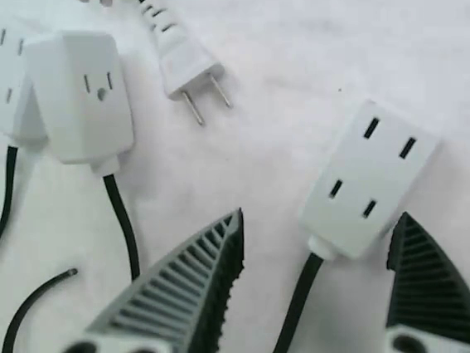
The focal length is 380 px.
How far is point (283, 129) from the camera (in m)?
0.145
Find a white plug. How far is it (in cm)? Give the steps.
Position in the image: (384, 151)
Edge pixels: (323, 258), (402, 119)
Apparent size = √((402 − 323)² + (258 − 119)²) = 160 px
Real size ≈ 5.7 cm
Depth = focal length × real size ÷ apparent size = 380 × 5.7 ÷ 160 = 13.5 cm
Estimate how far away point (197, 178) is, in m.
0.158
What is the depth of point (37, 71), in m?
0.156
